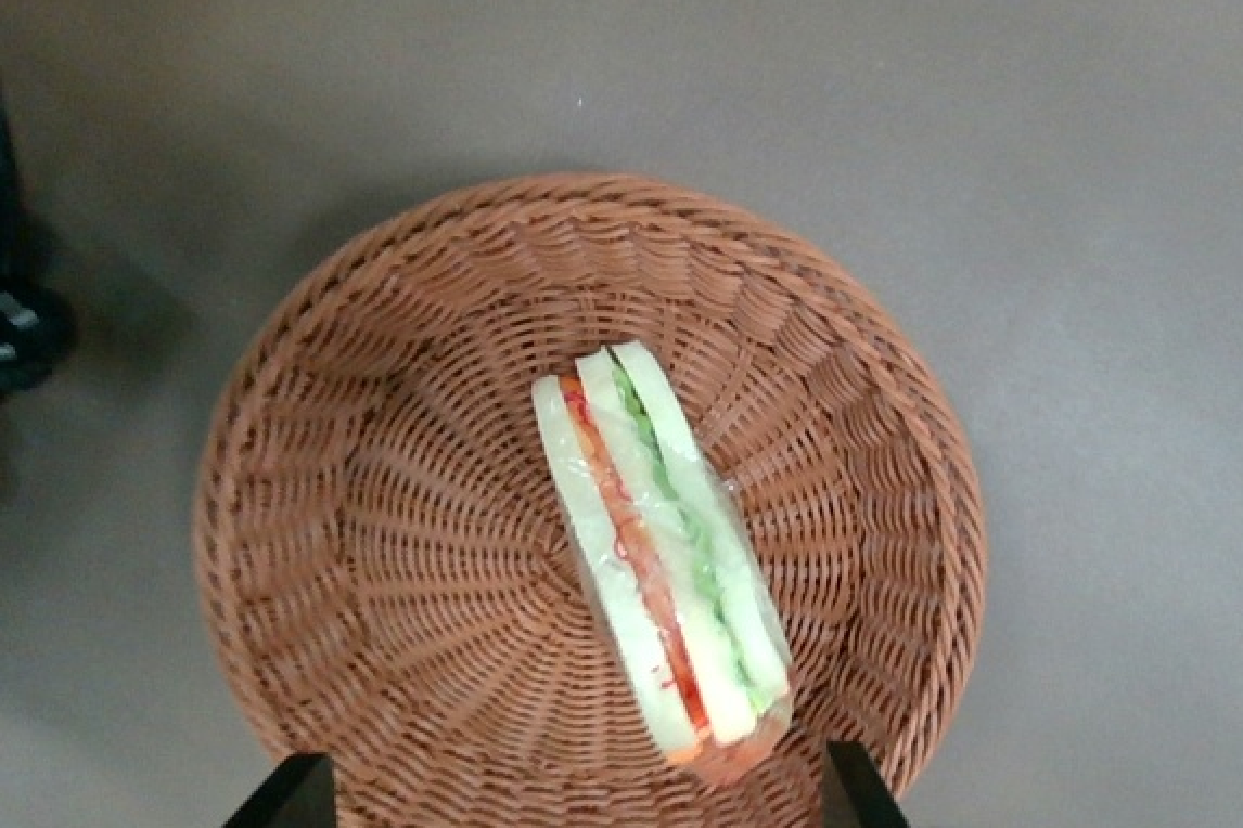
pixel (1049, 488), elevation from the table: 0.0 centimetres
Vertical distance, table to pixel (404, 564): 1.5 centimetres
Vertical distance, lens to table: 34.5 centimetres
